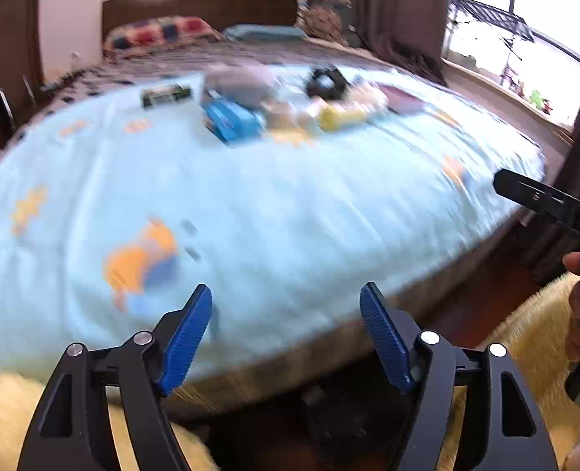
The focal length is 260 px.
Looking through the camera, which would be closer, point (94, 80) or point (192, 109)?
point (192, 109)

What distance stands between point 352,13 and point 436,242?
1.837m

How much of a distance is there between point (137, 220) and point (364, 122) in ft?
0.950

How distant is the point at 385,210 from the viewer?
195mm

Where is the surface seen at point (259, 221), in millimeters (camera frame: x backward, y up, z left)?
(-174, 10, 21)

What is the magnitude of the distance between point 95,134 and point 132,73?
622mm

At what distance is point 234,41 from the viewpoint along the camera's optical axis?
1.151 meters

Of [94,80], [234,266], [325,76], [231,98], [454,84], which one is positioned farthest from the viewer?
[454,84]

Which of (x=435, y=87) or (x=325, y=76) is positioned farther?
(x=435, y=87)

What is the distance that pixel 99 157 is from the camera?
8.78 inches

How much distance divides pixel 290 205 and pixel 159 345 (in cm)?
13.8

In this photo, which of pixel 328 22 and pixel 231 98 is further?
pixel 328 22

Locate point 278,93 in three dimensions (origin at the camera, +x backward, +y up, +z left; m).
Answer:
(-0.295, 0.185, 0.015)

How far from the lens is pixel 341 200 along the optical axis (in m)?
0.196

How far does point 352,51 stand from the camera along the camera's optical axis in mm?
1236

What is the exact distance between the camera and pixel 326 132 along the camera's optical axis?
0.281 metres

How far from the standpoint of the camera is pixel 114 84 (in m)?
0.513

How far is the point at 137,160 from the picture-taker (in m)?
0.217

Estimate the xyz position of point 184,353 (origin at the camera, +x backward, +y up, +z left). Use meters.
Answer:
(-0.077, -0.042, 0.036)

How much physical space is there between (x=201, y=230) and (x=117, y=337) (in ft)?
0.295

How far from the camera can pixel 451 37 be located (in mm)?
990

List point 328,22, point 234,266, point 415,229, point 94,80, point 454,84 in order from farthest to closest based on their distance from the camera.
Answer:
point 328,22 → point 454,84 → point 94,80 → point 415,229 → point 234,266

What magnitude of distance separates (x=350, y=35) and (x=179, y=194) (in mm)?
1807
